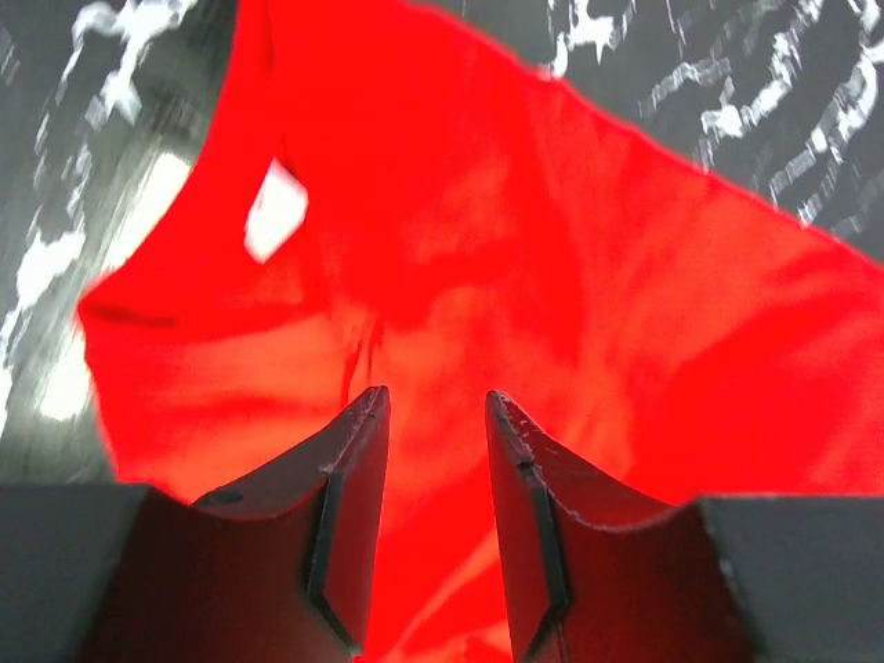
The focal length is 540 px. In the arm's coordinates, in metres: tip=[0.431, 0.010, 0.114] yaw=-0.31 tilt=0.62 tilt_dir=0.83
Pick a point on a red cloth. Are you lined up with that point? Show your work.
Red cloth: at (499, 238)
Where the gripper would land, going straight down: (379, 318)
Error right in the picture ≈ 0.054 m
Error up in the picture ≈ 0.033 m
Picture right, in the arm's axes = (cos(yaw), sin(yaw)) = (cos(-0.31), sin(-0.31)) = (0.952, -0.305)
Picture up, in the arm's axes = (-sin(yaw), cos(yaw)) = (0.305, 0.952)
Move = error right × picture right + error up × picture up = 0.054 × (0.952, -0.305) + 0.033 × (0.305, 0.952) = (0.061, 0.015) m
New position = tip + move = (0.431, 0.010) + (0.061, 0.015) = (0.492, 0.025) m
Length of the move = √(0.061² + 0.015²) = 0.063 m
Lined up (within 0.02 m)? 0.063 ≥ 0.02, so no
